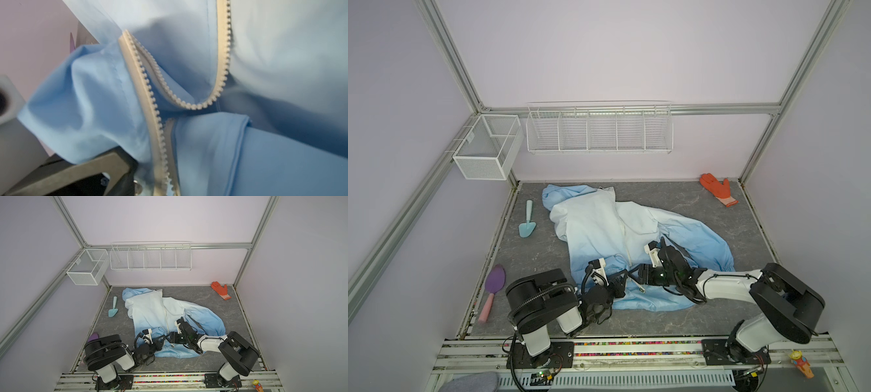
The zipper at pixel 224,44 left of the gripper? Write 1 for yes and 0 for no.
0

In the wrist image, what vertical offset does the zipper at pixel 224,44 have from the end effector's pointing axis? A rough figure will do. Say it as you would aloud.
up by six centimetres

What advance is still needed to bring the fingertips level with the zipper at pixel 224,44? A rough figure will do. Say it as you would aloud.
four centimetres

